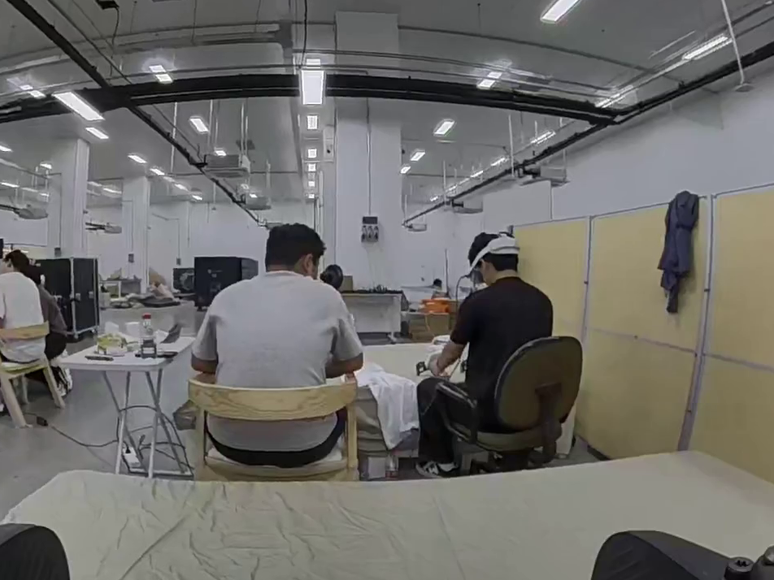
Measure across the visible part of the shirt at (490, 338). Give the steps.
Real size ~ 43.0 cm
Edges: (467, 367), (533, 286)
Size in the image = sqrt((533 - 467)**2 + (367 - 286)**2) = 104 px
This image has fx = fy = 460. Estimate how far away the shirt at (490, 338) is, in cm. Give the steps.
Depth = focal length * real size / size in the image = 460 * 43.0 / 104 = 190.2 cm
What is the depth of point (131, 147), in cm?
737.3
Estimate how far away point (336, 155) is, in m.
6.760
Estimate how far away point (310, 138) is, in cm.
748.3
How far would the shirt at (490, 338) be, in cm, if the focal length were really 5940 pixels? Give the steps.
Depth = focal length * real size / size in the image = 5940 * 43.0 / 104 = 2456.0 cm
